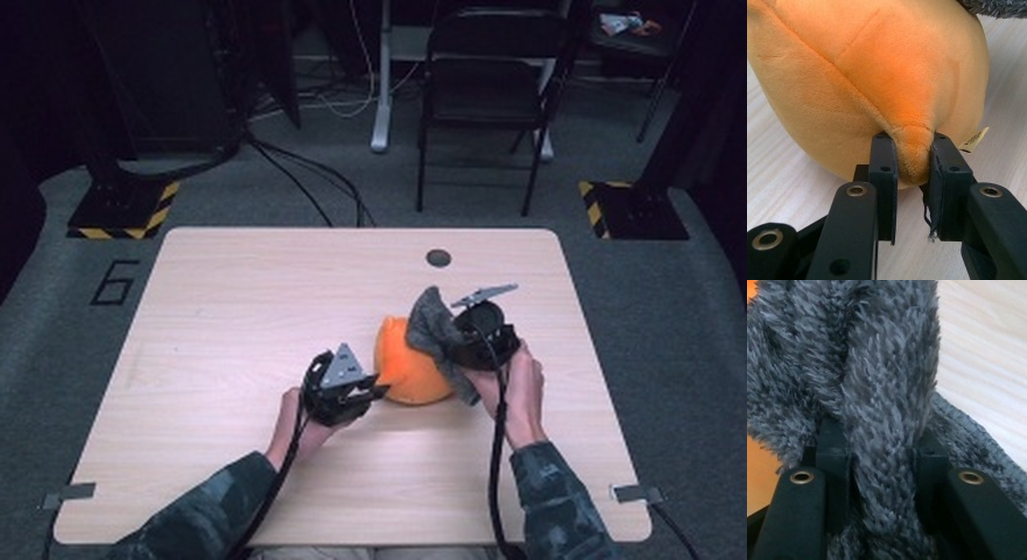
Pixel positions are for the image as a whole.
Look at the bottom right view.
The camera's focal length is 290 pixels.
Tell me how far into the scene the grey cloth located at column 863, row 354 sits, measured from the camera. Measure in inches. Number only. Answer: 3
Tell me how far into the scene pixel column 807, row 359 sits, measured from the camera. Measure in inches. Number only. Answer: 3
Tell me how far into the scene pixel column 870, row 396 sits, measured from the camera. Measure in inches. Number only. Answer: 3
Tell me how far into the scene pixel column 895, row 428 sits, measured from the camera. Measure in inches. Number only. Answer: 3
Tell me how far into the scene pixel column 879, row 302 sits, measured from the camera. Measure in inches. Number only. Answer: 3
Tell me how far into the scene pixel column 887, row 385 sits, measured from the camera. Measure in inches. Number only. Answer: 3
